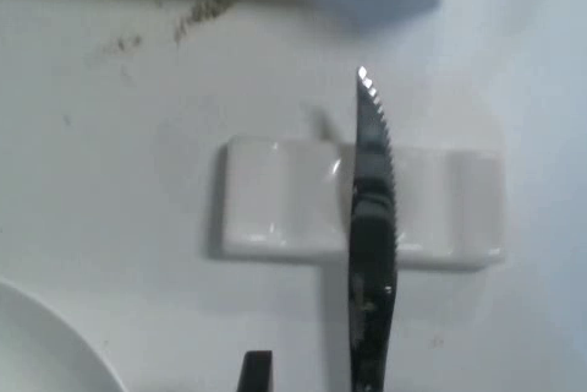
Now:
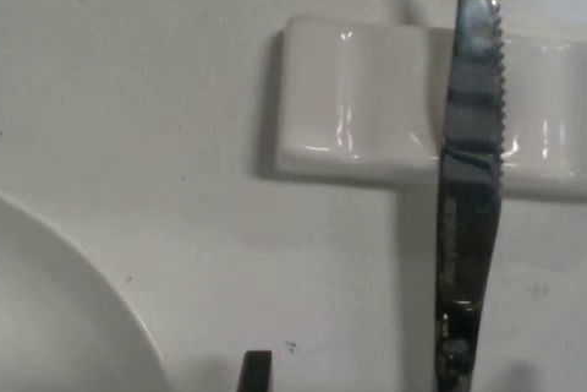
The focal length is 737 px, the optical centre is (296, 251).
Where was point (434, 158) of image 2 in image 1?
[345, 242]
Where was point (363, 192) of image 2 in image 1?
[293, 268]
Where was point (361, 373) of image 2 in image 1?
out of view
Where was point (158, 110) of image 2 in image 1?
[129, 208]
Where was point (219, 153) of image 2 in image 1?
[178, 240]
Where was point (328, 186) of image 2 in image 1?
[265, 264]
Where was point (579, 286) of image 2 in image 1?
[464, 338]
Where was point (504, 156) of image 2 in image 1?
[399, 239]
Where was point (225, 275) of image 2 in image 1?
[184, 337]
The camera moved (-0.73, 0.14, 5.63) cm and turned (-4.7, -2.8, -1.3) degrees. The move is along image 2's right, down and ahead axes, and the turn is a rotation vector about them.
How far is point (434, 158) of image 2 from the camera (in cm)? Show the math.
Same point in image 1: (345, 242)
Lens distortion: small
Corrected for the turn = (345, 242) rotated by (4.7, 2.8, 1.3) degrees = (383, 183)
Disparity in x = 383 - 434 = -51 px
Pixels from centre = 383 - 296 = 87 px
Depth = (focal length · move right - pixels from centre · move ahead) / disparity = (737 · (-0.73) - 87 · 5.63) / (-51) = (-538.01 - 489.81) / (-51) = -1027.82 / (-51) = 20.2 cm
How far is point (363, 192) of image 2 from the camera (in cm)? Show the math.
Same point in image 1: (293, 268)
Lens distortion: small
Corrected for the turn = (293, 268) rotated by (4.7, 2.8, 1.3) degrees = (329, 208)
Disparity in x = 329 - 363 = -34 px
Pixels from centre = 329 - 296 = 33 px
Depth = (focal length · move right - pixels from centre · move ahead) / disparity = (737 · (-0.73) - 33 · 5.63) / (-34) = (-538.01 - 185.79) / (-34) = -723.8 / (-34) = 21.3 cm
